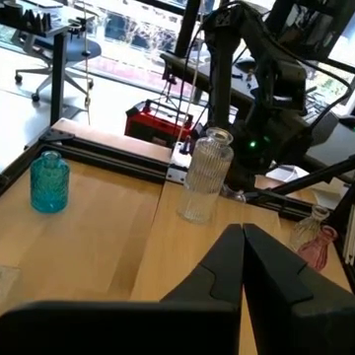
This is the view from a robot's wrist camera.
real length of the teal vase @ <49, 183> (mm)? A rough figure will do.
roughly 116 mm

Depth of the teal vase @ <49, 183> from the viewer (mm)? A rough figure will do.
roughly 555 mm

